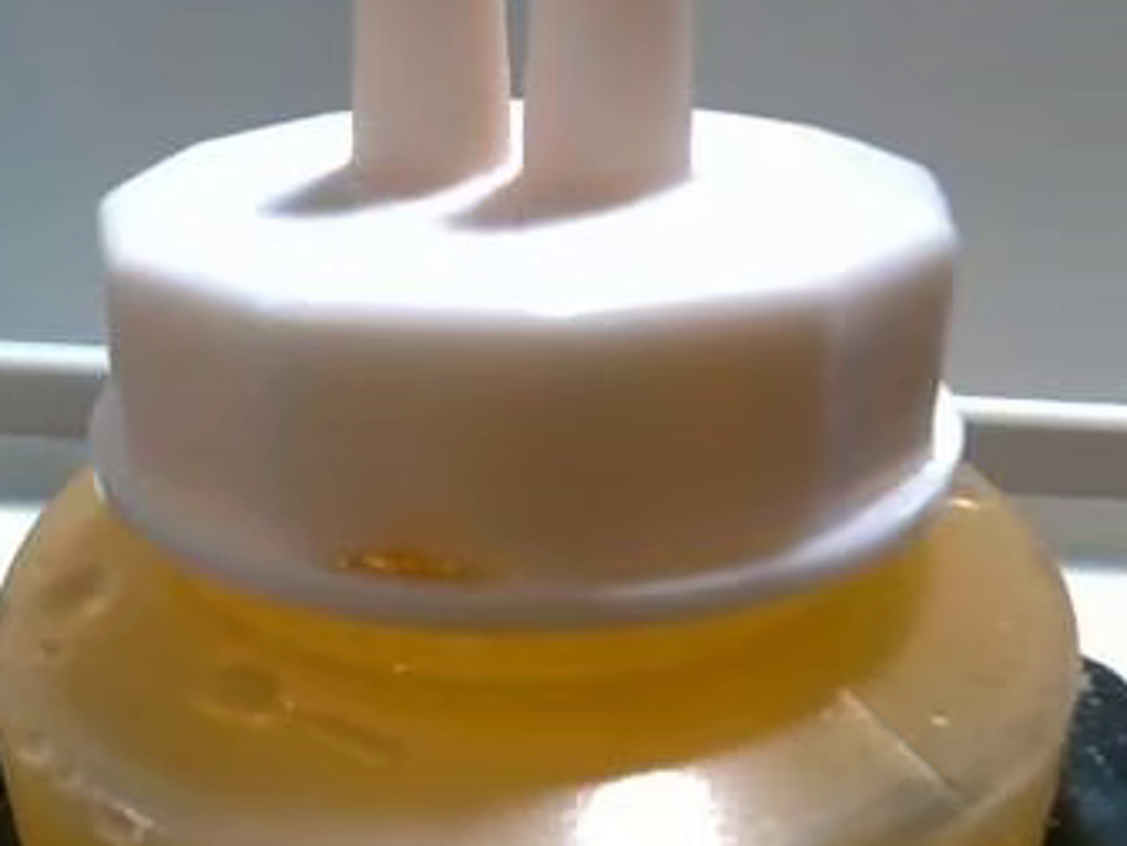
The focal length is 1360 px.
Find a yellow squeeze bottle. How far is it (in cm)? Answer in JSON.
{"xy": [531, 676], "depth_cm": 5.7}
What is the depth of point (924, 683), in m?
0.062
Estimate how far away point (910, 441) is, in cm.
6.6
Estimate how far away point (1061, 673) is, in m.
0.064
